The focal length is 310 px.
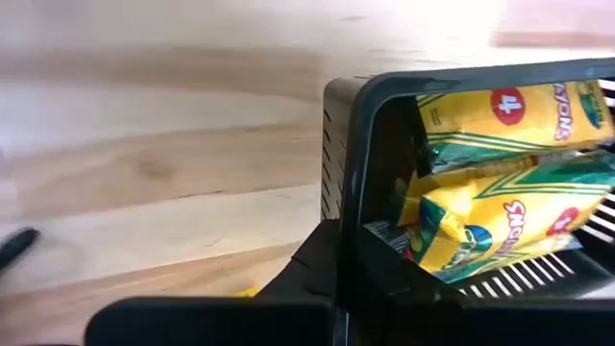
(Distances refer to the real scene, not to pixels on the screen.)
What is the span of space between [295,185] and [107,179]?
10.9 cm

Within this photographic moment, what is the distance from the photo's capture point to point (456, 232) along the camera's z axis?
10.4 cm

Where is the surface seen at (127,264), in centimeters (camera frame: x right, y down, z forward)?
(-11.4, 5.5, 19.2)

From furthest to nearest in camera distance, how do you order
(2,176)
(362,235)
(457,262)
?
(2,176), (457,262), (362,235)

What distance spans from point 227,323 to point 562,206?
0.124m

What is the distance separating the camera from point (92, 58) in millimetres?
149

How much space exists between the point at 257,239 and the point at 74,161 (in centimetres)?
11.4

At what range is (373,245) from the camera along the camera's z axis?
82 millimetres

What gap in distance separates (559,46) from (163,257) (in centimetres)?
32.5

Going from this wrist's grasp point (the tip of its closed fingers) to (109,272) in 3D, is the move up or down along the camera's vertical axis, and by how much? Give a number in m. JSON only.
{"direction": "down", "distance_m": 0.041}

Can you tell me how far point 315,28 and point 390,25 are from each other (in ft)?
0.158

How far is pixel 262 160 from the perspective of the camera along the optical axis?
195mm

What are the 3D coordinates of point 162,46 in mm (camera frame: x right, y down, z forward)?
(-75, -66, 156)

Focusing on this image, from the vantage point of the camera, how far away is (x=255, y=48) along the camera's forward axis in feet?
0.557

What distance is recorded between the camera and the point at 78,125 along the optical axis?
0.517ft

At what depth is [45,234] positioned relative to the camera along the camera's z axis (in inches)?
6.75

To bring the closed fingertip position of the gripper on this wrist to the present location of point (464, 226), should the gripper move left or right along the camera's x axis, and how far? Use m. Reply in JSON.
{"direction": "right", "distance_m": 0.042}

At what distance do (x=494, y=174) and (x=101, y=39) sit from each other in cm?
18.1

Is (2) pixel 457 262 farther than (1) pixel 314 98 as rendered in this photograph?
No

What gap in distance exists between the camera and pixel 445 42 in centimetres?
20.4

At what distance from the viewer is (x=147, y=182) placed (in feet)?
0.585

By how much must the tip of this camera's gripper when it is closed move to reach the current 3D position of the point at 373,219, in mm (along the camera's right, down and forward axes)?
(14, -3, 8)

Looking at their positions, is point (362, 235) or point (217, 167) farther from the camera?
point (217, 167)

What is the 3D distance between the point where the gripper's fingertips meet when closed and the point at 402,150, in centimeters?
3.7

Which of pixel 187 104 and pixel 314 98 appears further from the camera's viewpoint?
pixel 314 98

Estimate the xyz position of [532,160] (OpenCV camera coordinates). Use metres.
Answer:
(0.080, -0.005, 0.111)

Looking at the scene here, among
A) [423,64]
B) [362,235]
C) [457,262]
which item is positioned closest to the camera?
[362,235]
